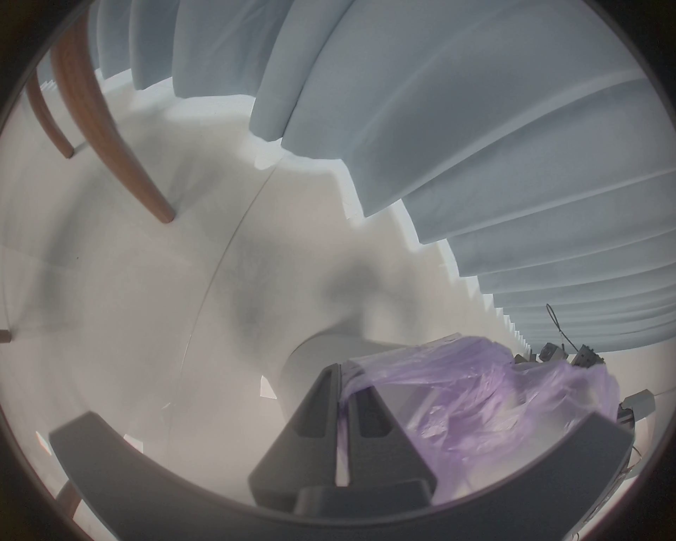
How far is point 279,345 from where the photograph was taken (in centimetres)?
26.7

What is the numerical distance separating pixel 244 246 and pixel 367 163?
0.26 meters

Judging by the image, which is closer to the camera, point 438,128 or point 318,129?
point 438,128

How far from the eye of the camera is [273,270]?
0.28 meters

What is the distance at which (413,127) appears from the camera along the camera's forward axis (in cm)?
21.2

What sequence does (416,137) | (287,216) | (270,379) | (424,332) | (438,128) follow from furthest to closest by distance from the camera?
(424,332), (287,216), (270,379), (416,137), (438,128)

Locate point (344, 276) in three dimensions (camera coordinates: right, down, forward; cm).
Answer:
(1.2, 1.1, 33.9)

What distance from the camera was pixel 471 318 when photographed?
1.819ft

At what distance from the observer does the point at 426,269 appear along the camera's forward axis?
1.495ft

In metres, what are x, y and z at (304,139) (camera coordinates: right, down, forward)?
(-0.056, -0.218, 0.261)

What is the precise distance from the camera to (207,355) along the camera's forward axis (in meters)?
0.21

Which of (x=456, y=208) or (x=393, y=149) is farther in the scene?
(x=456, y=208)

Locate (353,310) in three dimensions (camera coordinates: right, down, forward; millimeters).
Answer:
(30, 75, 338)

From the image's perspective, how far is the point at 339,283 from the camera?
1.087 feet

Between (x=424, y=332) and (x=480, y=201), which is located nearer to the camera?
(x=480, y=201)

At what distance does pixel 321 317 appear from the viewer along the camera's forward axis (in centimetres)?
30.7

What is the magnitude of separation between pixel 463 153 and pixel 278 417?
0.47 m

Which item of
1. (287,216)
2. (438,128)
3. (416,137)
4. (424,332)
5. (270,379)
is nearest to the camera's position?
(438,128)

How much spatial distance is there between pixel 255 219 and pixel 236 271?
90 millimetres

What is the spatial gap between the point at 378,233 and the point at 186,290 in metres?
0.37

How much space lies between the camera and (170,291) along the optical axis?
0.20m

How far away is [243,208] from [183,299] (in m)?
0.17

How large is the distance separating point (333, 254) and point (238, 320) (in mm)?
193
